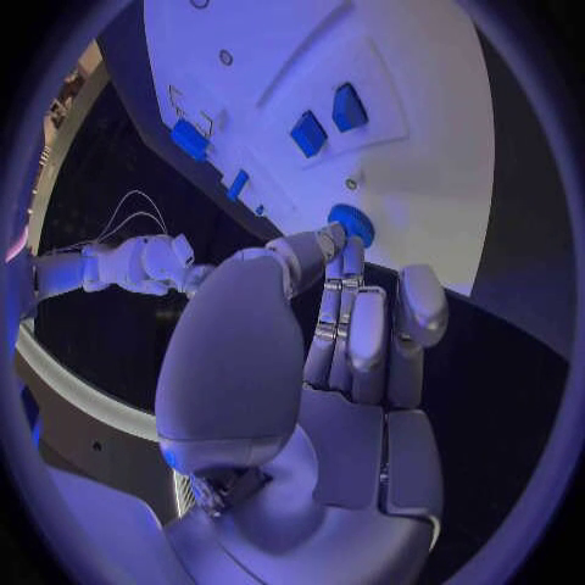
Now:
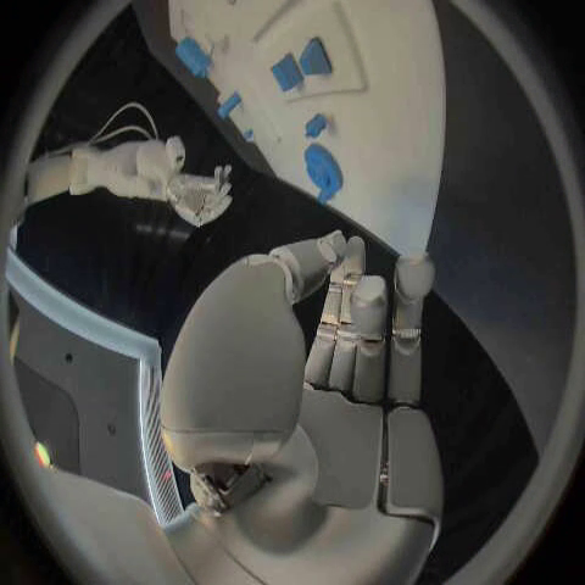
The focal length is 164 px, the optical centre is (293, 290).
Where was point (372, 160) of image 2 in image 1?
[412, 208]
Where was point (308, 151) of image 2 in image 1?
[332, 213]
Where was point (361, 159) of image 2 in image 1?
[399, 210]
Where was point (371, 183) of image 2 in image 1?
[410, 231]
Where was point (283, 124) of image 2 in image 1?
[299, 192]
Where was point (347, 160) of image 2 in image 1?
[382, 214]
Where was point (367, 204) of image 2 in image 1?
[405, 252]
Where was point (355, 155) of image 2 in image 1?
[391, 207]
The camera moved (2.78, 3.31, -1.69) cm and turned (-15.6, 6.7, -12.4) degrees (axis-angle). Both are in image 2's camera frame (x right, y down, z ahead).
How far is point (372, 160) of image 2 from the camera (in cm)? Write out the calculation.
Same point in image 1: (412, 208)
Lens distortion: too large to triangulate
Estimated depth ≈ 12.2 cm
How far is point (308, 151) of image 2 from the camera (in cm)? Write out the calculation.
Same point in image 1: (332, 213)
Lens distortion: too large to triangulate
Estimated depth ≈ 17.9 cm
